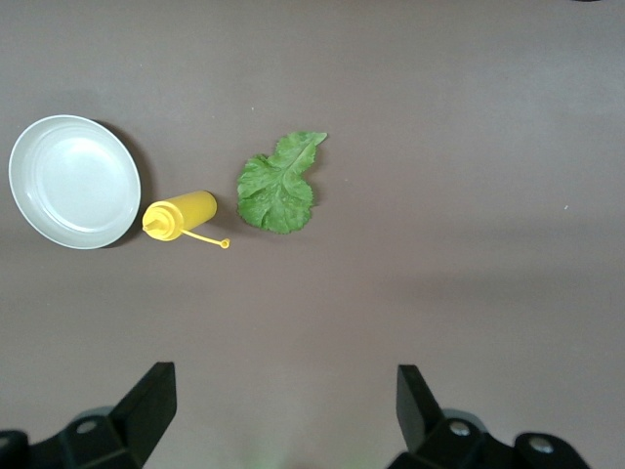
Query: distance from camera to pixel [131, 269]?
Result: 60.9 centimeters.
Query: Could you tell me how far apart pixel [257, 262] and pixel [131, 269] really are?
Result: 20.7 centimeters.
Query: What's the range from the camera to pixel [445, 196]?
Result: 55.9 centimeters.
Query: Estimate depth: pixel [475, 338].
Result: 60.7 centimeters.
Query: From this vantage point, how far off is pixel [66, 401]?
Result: 67.2 centimeters.
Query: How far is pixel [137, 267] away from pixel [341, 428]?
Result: 44.2 centimeters.
